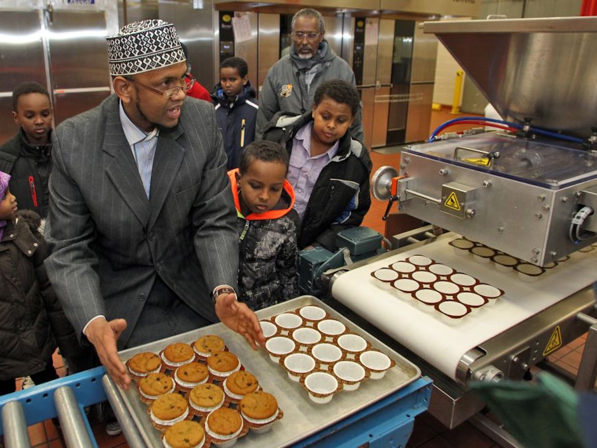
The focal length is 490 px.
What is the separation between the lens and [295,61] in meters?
3.28

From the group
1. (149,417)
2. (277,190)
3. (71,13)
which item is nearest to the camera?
(149,417)

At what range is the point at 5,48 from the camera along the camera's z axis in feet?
15.9

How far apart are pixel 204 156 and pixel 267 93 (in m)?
1.92

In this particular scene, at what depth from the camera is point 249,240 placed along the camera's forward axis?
1.89m

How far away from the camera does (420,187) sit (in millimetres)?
1629

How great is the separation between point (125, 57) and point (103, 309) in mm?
686

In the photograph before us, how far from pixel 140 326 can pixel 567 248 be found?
4.24ft

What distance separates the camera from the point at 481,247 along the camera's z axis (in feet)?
6.00

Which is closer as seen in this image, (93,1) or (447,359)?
(447,359)

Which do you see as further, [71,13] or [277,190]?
[71,13]

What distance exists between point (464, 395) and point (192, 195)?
3.11 ft

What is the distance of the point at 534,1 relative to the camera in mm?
9605

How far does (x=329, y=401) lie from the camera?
1.15 m

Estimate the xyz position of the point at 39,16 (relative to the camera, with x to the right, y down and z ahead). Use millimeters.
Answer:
(-2604, -2083, 4902)

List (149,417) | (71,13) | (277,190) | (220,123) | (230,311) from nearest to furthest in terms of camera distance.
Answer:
(149,417) < (230,311) < (277,190) < (220,123) < (71,13)

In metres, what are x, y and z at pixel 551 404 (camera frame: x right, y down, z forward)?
(0.30, 0.21, 0.59)

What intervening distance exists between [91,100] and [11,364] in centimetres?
426

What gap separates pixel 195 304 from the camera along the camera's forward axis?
1.62 metres

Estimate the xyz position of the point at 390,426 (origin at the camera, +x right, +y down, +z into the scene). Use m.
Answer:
(0.21, 0.47, 1.14)

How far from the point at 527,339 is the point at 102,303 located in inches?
44.3

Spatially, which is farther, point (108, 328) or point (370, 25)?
point (370, 25)

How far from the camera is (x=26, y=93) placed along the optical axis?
8.11 ft
